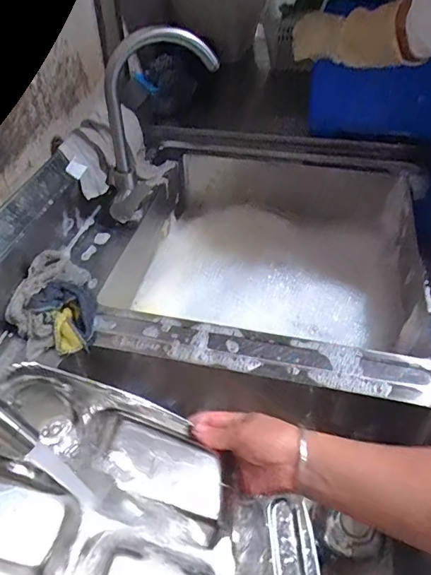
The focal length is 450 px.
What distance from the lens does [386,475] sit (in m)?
0.39

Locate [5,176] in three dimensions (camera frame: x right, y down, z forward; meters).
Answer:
(-0.345, -0.183, 0.746)

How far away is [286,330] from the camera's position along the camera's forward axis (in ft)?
2.91

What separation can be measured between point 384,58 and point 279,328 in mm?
511

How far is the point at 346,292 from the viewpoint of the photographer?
90.1 cm

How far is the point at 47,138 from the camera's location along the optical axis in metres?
0.85

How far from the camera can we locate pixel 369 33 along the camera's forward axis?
0.78 meters

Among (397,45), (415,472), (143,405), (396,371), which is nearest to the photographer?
(415,472)

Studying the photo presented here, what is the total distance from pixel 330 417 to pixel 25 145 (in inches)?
26.13

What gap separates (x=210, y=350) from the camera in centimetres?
63.5

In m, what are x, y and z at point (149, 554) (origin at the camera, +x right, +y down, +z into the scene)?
(-0.051, 0.206, 0.351)

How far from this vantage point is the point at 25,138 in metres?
0.78

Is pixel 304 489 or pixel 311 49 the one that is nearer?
pixel 304 489

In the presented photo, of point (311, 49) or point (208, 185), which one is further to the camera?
point (208, 185)

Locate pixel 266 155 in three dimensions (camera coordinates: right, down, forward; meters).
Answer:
(0.115, -0.296, 1.022)

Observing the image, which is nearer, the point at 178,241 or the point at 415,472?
the point at 415,472

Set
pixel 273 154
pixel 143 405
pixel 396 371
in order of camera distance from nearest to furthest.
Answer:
pixel 143 405
pixel 396 371
pixel 273 154

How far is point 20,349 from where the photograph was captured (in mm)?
641

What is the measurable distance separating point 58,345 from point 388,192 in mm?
729

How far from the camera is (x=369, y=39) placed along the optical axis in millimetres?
789

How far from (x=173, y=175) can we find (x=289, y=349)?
57.7 cm

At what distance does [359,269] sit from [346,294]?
0.19m

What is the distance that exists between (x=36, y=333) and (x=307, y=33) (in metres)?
0.73
